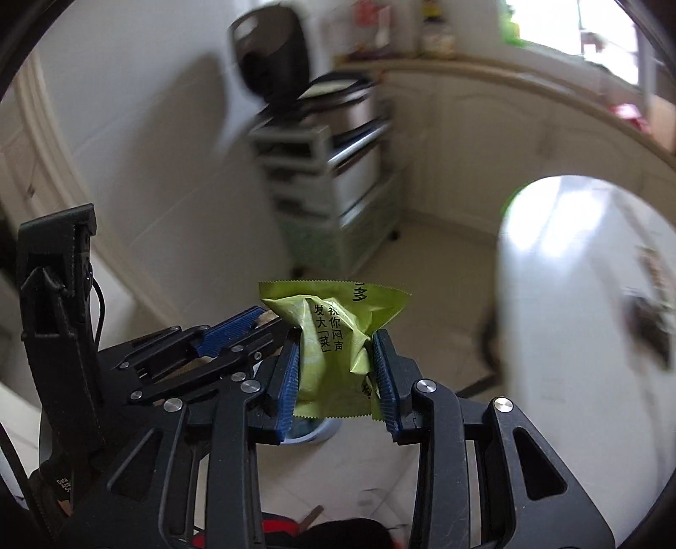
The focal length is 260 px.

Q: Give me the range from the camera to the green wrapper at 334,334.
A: 10.8 centimetres
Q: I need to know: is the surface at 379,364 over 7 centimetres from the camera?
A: yes
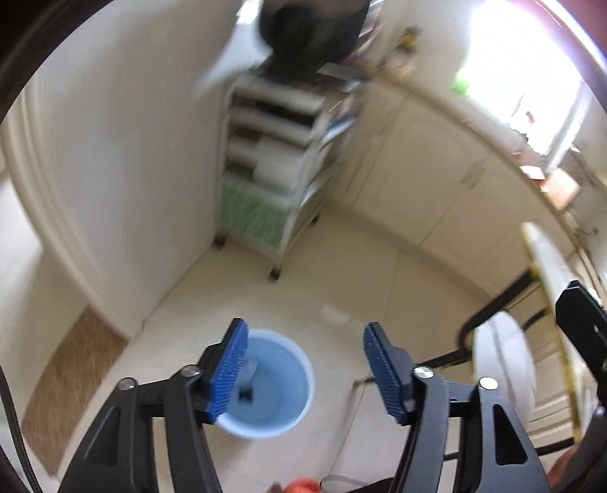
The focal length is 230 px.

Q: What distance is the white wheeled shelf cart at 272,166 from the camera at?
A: 65.0 centimetres
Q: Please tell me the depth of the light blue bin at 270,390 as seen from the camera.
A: 62.1 centimetres
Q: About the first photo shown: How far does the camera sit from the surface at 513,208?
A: 21.8 centimetres
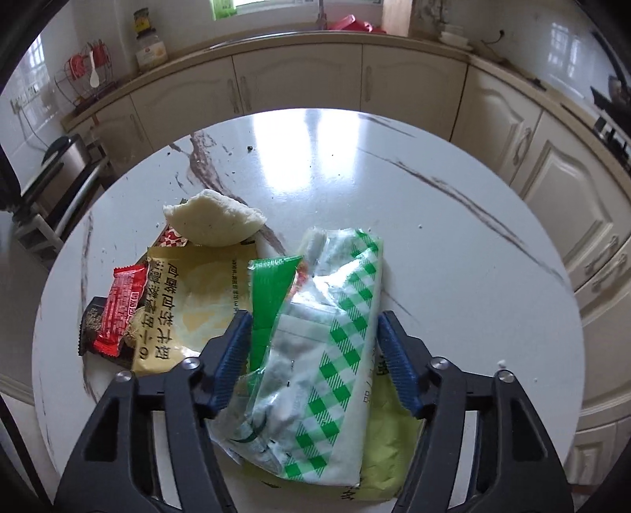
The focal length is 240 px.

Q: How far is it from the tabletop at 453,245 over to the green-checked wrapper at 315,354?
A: 12.8 centimetres
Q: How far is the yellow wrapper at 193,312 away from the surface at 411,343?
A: 11.4 centimetres
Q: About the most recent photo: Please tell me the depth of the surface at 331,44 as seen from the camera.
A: 55.0 centimetres
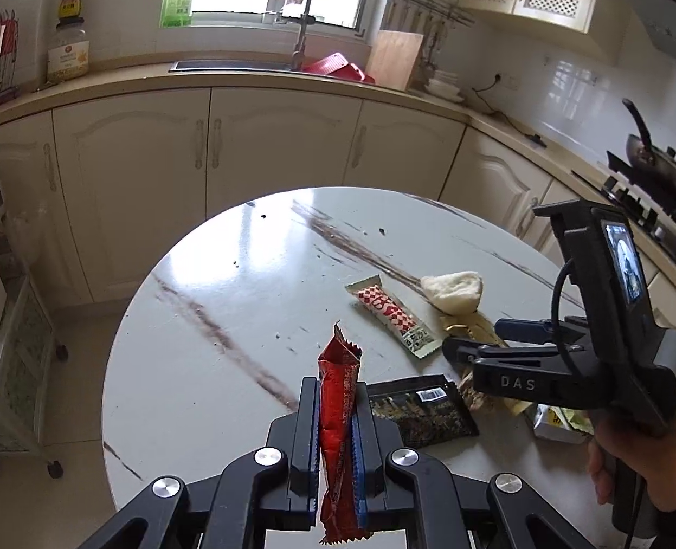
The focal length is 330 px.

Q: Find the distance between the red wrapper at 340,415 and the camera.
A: 9.9 centimetres
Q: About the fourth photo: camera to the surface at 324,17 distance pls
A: 119.3 centimetres
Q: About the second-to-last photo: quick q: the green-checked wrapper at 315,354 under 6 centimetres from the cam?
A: no
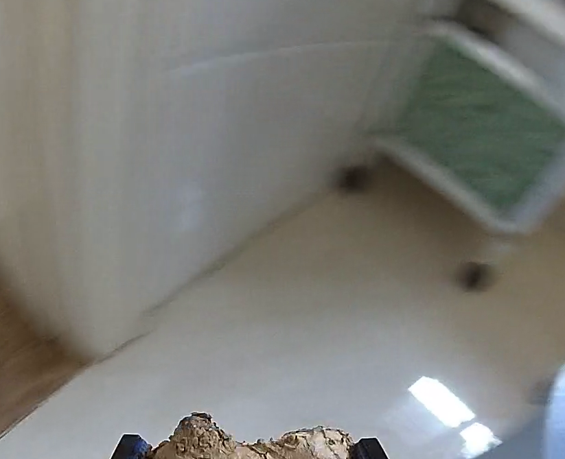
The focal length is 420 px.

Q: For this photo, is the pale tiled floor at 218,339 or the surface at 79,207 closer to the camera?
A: the surface at 79,207
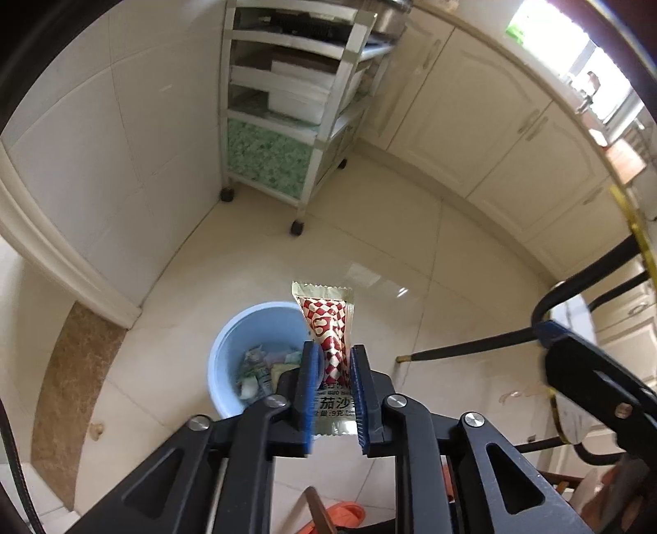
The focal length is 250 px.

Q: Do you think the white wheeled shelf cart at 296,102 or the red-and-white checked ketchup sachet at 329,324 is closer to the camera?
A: the red-and-white checked ketchup sachet
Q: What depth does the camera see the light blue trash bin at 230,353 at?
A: 48.9 centimetres
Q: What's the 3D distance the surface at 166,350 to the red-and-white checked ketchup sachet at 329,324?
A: 65.1 centimetres
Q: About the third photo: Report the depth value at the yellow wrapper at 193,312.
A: 12.5 centimetres
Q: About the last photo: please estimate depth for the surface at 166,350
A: 58.1 centimetres
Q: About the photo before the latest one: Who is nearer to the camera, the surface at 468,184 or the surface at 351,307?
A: the surface at 351,307
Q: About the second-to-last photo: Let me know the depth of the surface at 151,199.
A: 29.5 centimetres
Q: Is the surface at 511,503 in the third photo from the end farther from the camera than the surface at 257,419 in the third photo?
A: no
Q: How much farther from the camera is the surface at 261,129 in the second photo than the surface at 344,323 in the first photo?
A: 45.6 centimetres
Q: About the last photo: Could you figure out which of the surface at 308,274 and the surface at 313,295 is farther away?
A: the surface at 308,274
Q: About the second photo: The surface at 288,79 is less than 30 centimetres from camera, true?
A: no
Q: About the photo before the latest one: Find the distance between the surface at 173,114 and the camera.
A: 25.9 centimetres
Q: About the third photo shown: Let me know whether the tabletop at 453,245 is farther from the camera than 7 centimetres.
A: yes
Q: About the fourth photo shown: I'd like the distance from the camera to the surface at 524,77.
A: 129.1 centimetres
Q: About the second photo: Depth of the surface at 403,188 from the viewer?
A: 102.2 centimetres
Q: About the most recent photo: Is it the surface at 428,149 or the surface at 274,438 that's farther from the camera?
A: the surface at 428,149
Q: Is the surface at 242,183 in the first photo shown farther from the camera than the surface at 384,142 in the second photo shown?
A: no
